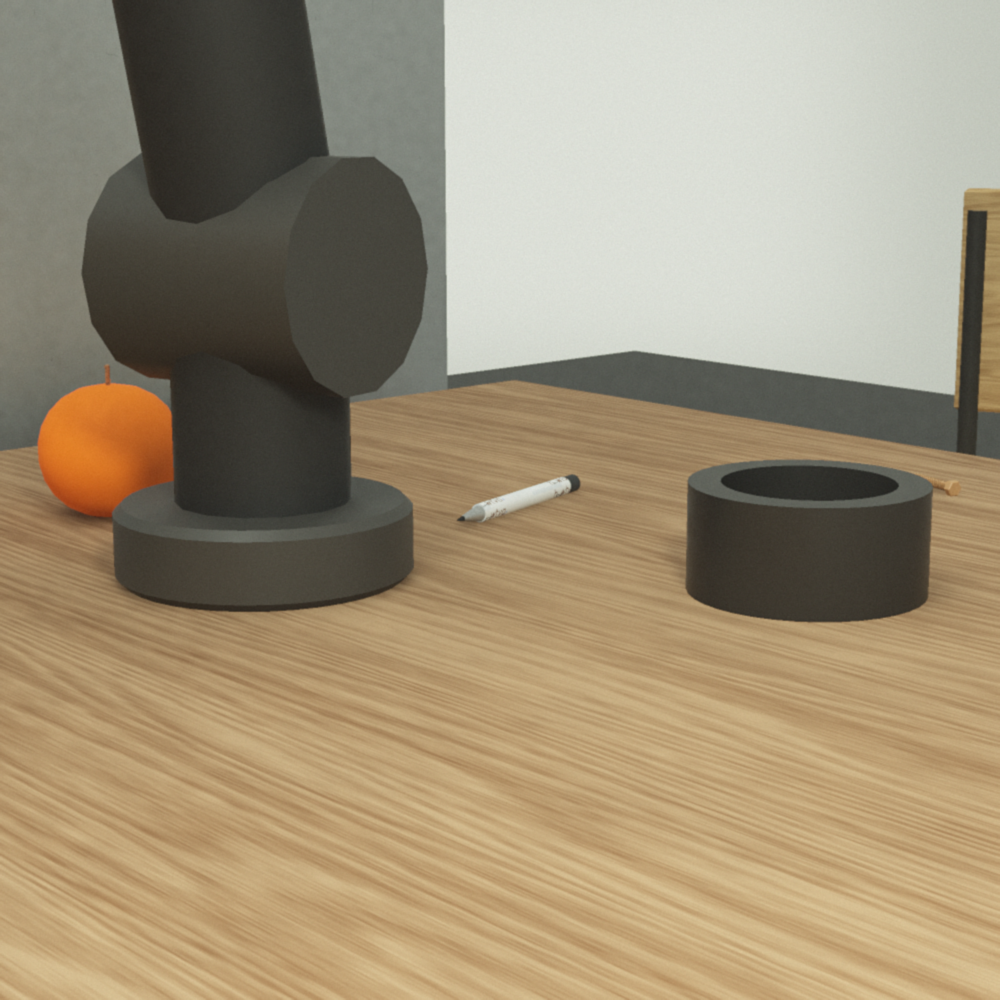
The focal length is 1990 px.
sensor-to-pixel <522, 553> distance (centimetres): 93.3
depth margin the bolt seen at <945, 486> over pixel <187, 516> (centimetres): 20.5
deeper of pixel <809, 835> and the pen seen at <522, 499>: pen seen at <522, 499>
